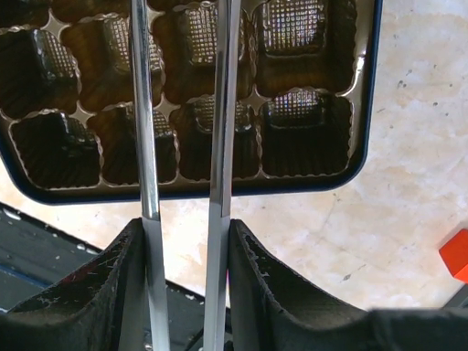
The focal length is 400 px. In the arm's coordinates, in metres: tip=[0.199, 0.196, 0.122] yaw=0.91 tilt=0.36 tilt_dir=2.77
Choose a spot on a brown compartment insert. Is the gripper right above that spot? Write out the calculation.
Brown compartment insert: at (56, 145)
Going straight down, the gripper lands at: (209, 125)
Gap right in the picture ≈ -0.090 m
Gap up in the picture ≈ -0.014 m
Picture right, in the arm's axes = (cos(yaw), sin(yaw)) = (cos(0.91), sin(0.91)) = (0.614, 0.790)
Picture up, in the arm's axes = (-sin(yaw), cos(yaw)) = (-0.790, 0.614)
Move = gap right × picture right + gap up × picture up = -0.090 × (0.614, 0.790) + (-0.014) × (-0.790, 0.614) = (-0.044, -0.080) m
New position = tip + move = (0.199, 0.196) + (-0.044, -0.080) = (0.155, 0.116) m
Distance to move = √((-0.044)² + (-0.080)²) = 0.091 m
Lined up (within 0.02 m)? 0.091 ≥ 0.02, so no
